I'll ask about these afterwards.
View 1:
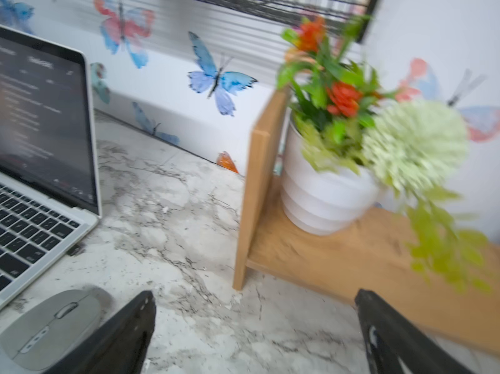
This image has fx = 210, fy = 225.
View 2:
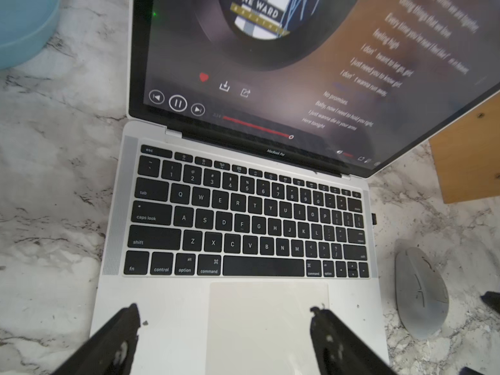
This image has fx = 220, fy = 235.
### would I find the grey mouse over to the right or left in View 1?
left

